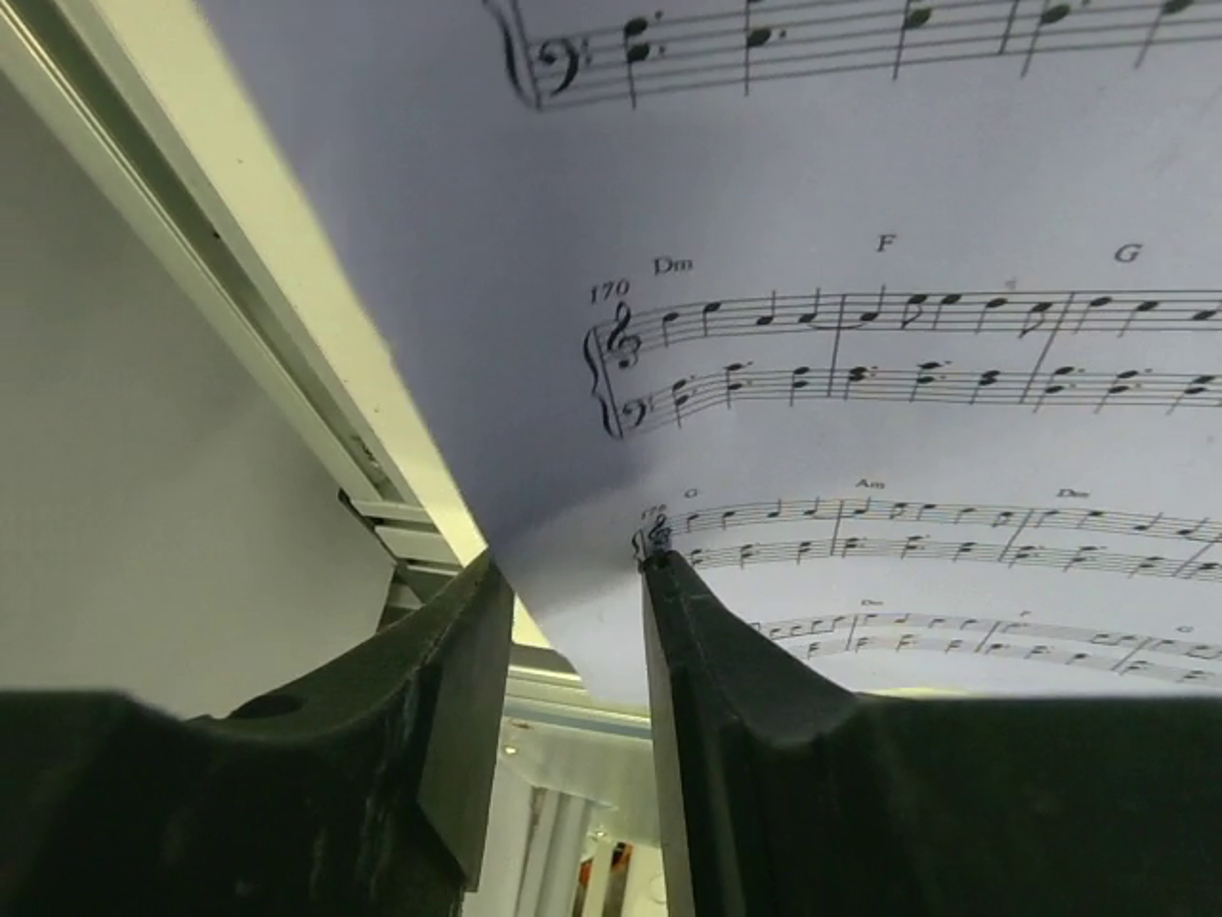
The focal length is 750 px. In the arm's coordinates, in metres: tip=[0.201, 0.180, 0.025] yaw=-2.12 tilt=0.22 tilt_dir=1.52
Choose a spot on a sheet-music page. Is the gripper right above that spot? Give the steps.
Sheet-music page: at (825, 297)
Where the gripper would land: (586, 550)
Offset right in the image ≈ 0.034 m
Offset up in the image ≈ 0.062 m
Image right, in the arm's axes = (cos(yaw), sin(yaw)) = (cos(-2.12), sin(-2.12)) = (-0.522, -0.853)
Image up, in the arm's axes = (-sin(yaw), cos(yaw)) = (0.853, -0.522)
Move = offset right × image right + offset up × image up = 0.034 × (-0.522, -0.853) + 0.062 × (0.853, -0.522) = (0.035, -0.061) m
Goal = tip + move = (0.201, 0.180) + (0.035, -0.061) = (0.236, 0.119) m
Length of the move = √(0.035² + (-0.061)²) = 0.070 m
Lined up (within 0.02 m)? 0.070 ≥ 0.02, so no
